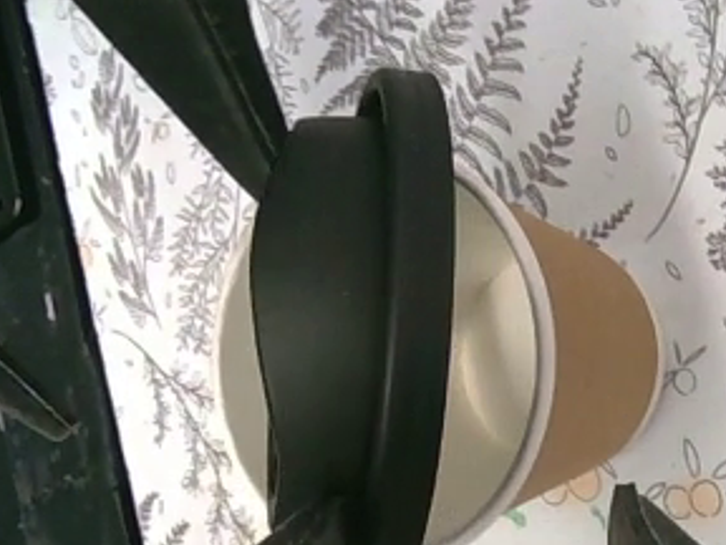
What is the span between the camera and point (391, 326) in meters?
0.132

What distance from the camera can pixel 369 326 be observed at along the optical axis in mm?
137

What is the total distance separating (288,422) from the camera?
140 mm

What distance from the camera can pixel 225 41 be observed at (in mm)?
177

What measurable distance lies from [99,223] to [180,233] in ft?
0.158

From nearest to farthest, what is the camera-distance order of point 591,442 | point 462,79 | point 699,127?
point 591,442
point 699,127
point 462,79

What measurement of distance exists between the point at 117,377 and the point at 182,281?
0.054 m

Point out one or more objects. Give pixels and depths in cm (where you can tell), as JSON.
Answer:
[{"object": "cup", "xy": [588, 354]}, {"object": "lid", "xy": [381, 354], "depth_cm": 13.4}]

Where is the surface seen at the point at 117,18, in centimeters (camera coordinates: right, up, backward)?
(-4.4, 4.6, -19.4)

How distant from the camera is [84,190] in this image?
1.382 feet

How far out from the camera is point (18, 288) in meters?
0.455

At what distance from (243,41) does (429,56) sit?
0.142m

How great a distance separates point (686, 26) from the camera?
0.852ft

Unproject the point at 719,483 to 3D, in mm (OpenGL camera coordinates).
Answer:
(93, -55, -246)

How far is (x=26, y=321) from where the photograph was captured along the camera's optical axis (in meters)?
0.451

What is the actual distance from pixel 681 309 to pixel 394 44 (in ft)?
0.418

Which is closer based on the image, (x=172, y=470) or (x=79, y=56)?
(x=172, y=470)

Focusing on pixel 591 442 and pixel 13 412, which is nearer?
pixel 13 412
